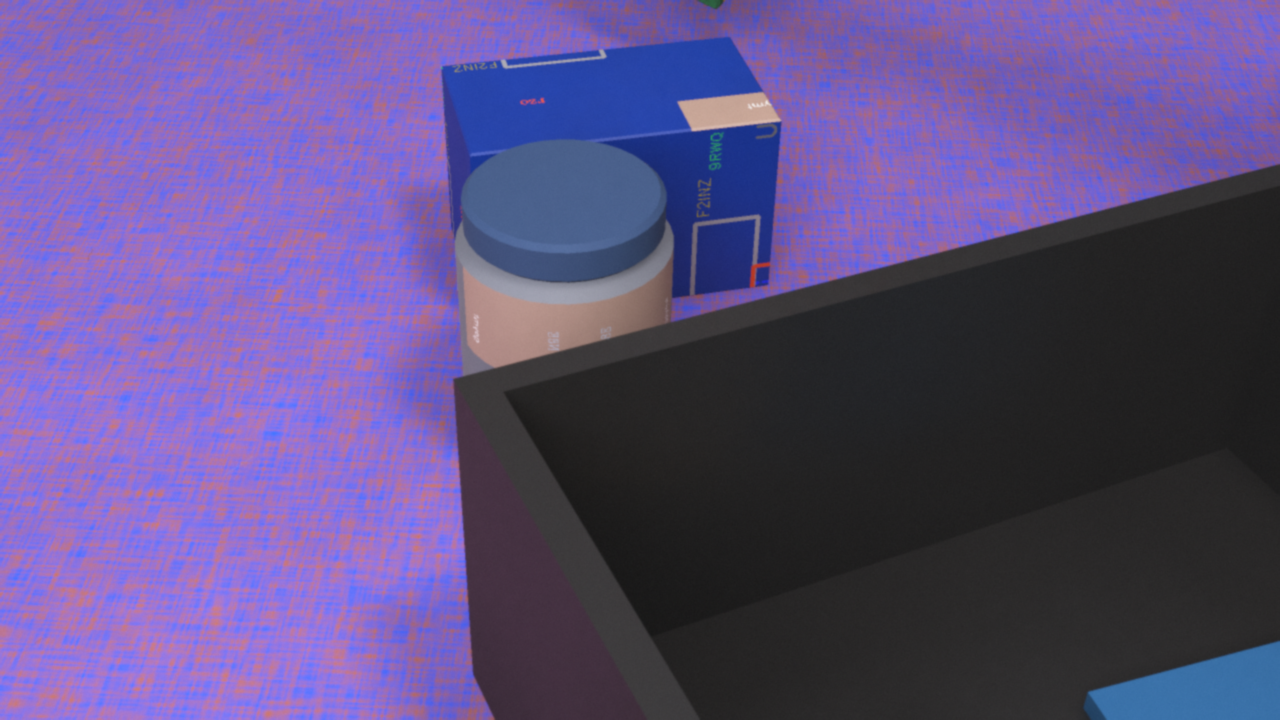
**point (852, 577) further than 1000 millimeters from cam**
No.

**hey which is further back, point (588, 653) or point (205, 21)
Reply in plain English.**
Of point (588, 653) and point (205, 21), the one farther from the camera is point (205, 21).

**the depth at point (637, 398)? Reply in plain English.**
The camera's distance to point (637, 398) comes out to 468 millimeters.

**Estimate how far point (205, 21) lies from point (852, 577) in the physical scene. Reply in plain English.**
Going straight from point (852, 577) to point (205, 21) covers 497 millimeters.

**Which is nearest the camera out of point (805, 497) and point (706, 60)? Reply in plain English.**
Comparing how far point (805, 497) and point (706, 60) are from the camera, the nearer is point (805, 497).

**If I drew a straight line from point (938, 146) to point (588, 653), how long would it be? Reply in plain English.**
The distance from point (938, 146) to point (588, 653) is 452 millimeters.

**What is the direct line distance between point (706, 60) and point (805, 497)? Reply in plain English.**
A straight line from point (706, 60) to point (805, 497) would be 226 millimeters long.

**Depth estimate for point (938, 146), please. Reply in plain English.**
Relative to the camera, point (938, 146) sits at a depth of 781 millimeters.

